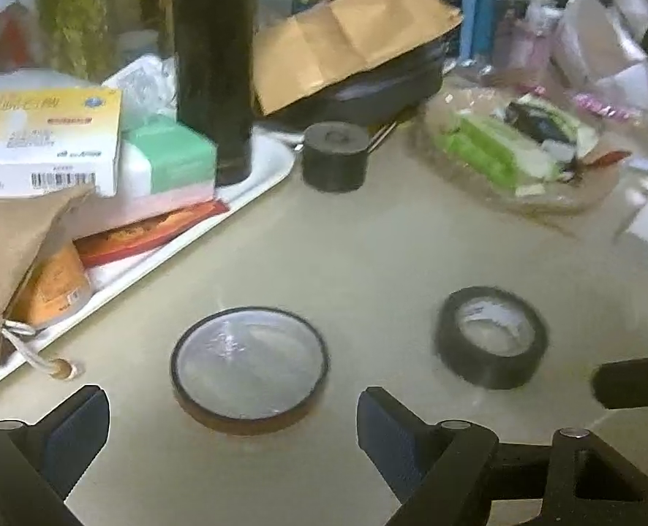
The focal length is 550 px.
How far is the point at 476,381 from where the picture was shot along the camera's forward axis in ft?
1.013

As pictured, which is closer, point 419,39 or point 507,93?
point 419,39

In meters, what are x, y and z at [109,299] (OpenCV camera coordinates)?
(-0.128, 0.022, 0.309)

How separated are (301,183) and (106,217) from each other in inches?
7.12

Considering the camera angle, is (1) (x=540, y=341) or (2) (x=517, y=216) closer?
(1) (x=540, y=341)

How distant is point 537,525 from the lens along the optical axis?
66 millimetres

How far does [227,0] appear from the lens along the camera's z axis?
36.2 cm

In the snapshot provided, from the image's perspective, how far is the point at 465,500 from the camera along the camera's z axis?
76mm

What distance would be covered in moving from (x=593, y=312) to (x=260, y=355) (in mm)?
250

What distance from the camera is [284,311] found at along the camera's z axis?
0.329m

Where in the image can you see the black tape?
(491, 336)

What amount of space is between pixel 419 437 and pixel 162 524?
16.4 centimetres

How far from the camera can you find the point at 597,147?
21.58 inches

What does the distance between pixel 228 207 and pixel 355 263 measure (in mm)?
100

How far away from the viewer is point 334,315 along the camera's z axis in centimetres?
34.6

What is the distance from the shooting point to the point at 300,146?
0.495m

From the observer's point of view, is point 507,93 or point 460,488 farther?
point 507,93

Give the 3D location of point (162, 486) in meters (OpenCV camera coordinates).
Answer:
(-0.075, 0.108, 0.238)
